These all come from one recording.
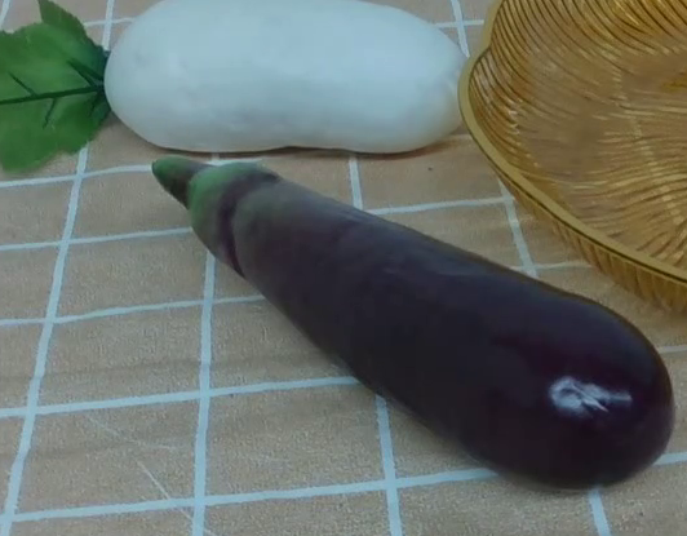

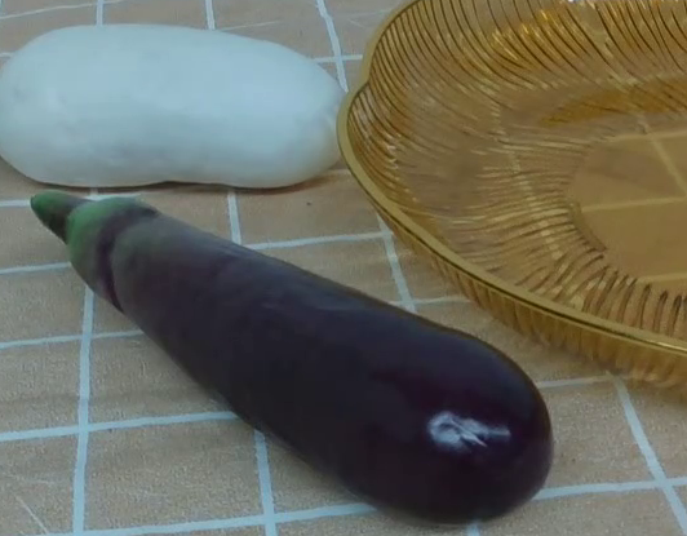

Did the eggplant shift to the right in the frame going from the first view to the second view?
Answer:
no
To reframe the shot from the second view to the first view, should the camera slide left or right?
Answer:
left
